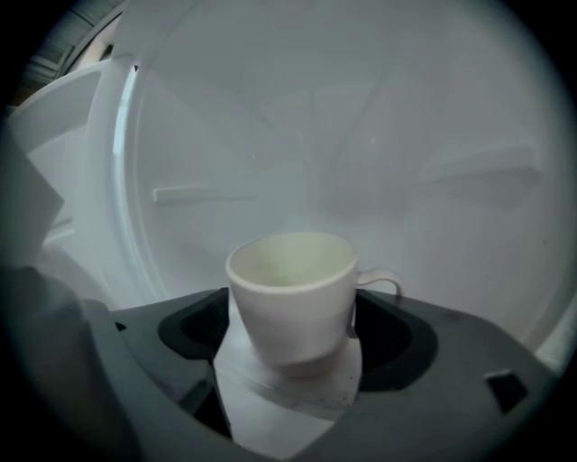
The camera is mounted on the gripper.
distance camera the point at [263, 115]
Answer in millimeters. Answer in JSON. -> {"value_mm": 159}
The point at [266, 117] — depth in millimeters? Answer in JSON. -> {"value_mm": 159}
